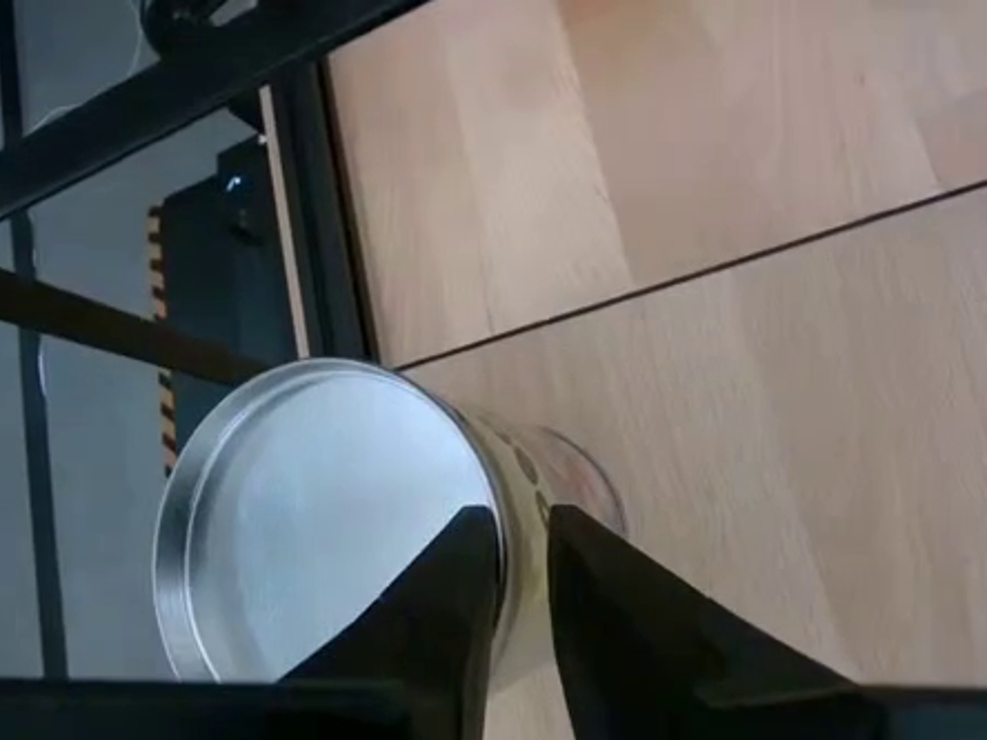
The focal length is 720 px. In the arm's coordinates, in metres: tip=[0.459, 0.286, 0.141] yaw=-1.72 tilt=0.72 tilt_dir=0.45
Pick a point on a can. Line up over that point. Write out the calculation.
Can: pixel (332, 465)
Where the gripper would land: (642, 549)
Error right in the image: about -0.033 m
Error up in the image: about 0.012 m
Image right, in the arm's axes = (cos(yaw), sin(yaw)) = (cos(-1.72), sin(-1.72)) = (-0.149, -0.989)
Image up, in the arm's axes = (-sin(yaw), cos(yaw)) = (0.989, -0.149)
Move = error right * image right + error up * image up = -0.033 * (-0.149, -0.989) + 0.012 * (0.989, -0.149) = (0.017, 0.031) m
New position = tip + move = (0.459, 0.286) + (0.017, 0.031) = (0.476, 0.317) m
Distance to move = sqrt(0.017^2 + 0.031^2) = 0.035 m
Lined up before the move (within 0.02 m)? 0.035 >= 0.02, so no
